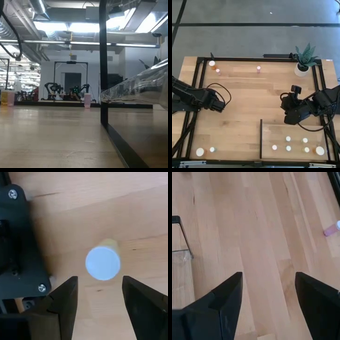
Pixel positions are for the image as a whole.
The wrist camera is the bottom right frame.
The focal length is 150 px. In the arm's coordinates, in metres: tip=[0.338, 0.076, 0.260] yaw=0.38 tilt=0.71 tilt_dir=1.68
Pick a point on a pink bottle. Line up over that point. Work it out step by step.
Pink bottle: pixel (335, 227)
Where the gripper would land: (231, 297)
Error right in the image ≈ 0.286 m
Error up in the image ≈ 0.197 m
Image right, in the arm's axes = (cos(yaw), sin(yaw)) = (cos(0.38), sin(0.38)) = (0.929, 0.371)
Image up, in the arm's axes = (-sin(yaw), cos(yaw)) = (-0.371, 0.929)
Move = error right × image right + error up × image up = 0.286 × (0.929, 0.371) + 0.197 × (-0.371, 0.929) = (0.193, 0.289) m
Target = tip + move = (0.338, 0.076) + (0.193, 0.289) = (0.531, 0.365) m
Distance to move = √(0.193² + 0.289²) = 0.348 m
Lined up before the move (within 0.02 m)? 0.348 ≥ 0.02, so no
